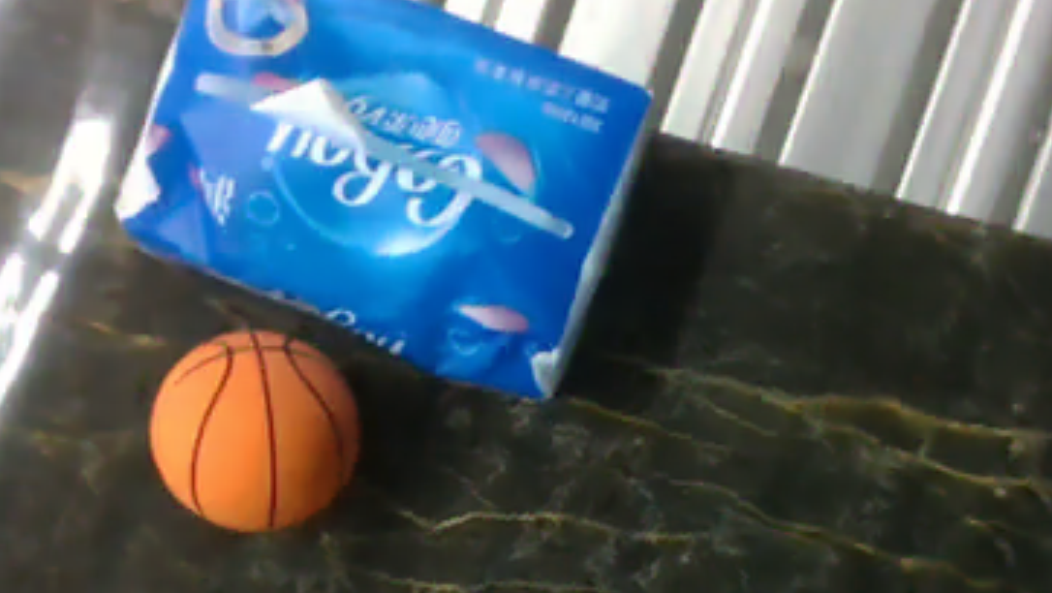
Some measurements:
Is a right pan the correct fix for the ball being off-centre?
(a) yes
(b) no
(b)
In pixel coordinates where y counts downward from the top row, which of the packet at (382,170) or the ball has the smaller y value?
(a) the packet
(b) the ball
(a)
Which way should the ball slide to reach the farther side edge of the photo, left or right?
(a) left
(b) right
(b)
If the items were listed from top to bottom as they appear in the image, would the packet at (382,170) come before the ball?
(a) yes
(b) no
(a)
